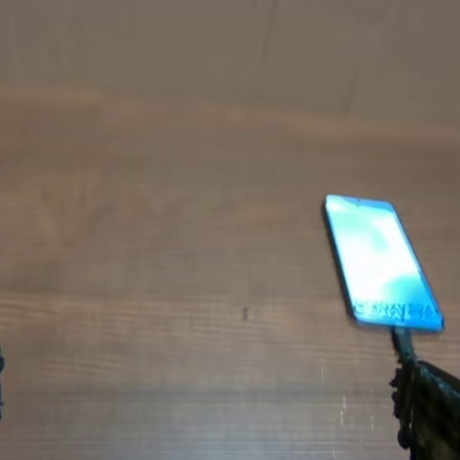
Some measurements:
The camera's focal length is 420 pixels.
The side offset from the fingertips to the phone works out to 15 cm to the right.
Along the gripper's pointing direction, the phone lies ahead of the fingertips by 22 cm.
